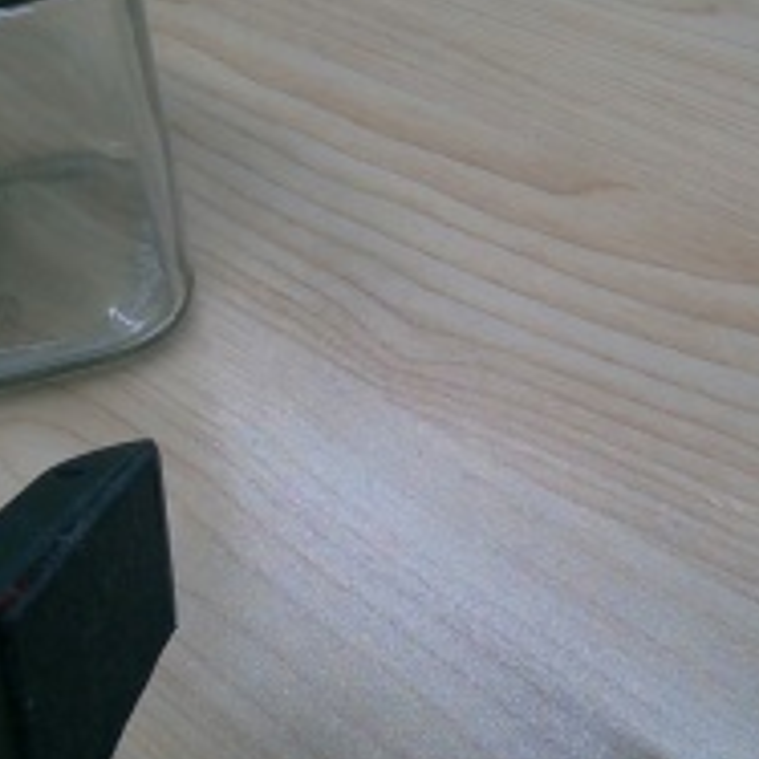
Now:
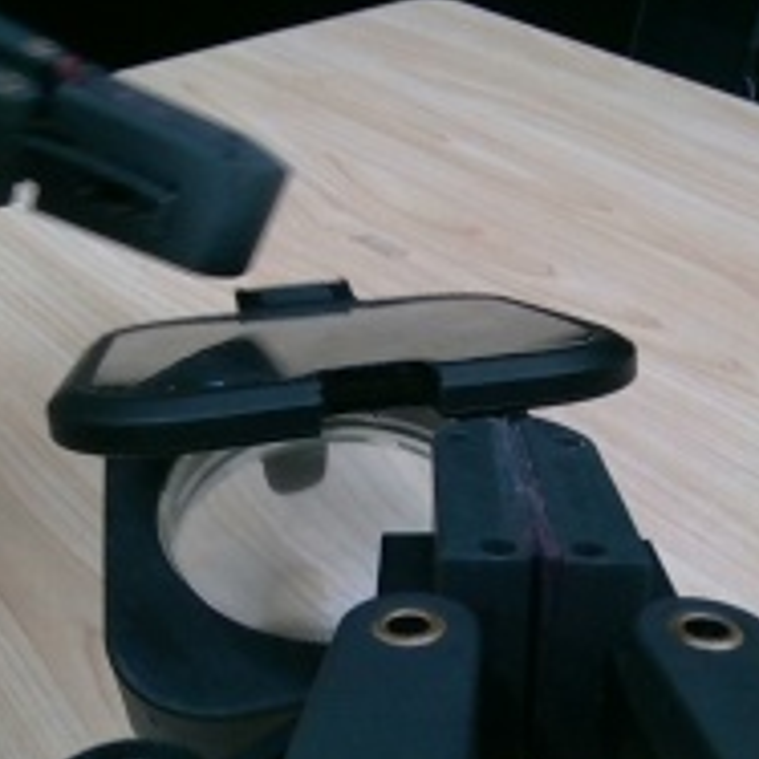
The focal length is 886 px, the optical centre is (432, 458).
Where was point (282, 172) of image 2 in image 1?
out of view
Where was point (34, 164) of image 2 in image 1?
moved
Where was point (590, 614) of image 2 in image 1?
on the gripper
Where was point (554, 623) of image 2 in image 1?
on the gripper
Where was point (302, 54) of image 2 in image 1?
out of view
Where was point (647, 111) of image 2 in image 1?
out of view
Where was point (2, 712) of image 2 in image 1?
out of view
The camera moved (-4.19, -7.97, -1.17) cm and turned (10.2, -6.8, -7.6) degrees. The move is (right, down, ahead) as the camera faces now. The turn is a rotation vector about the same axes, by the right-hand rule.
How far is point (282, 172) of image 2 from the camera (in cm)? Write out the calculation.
Same point in image 1: out of view, so can't triangulate
Estimated depth ≈ 15.9 cm
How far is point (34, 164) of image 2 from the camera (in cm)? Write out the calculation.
Same point in image 1: it moved, so can't triangulate
Estimated depth ≈ 14.4 cm
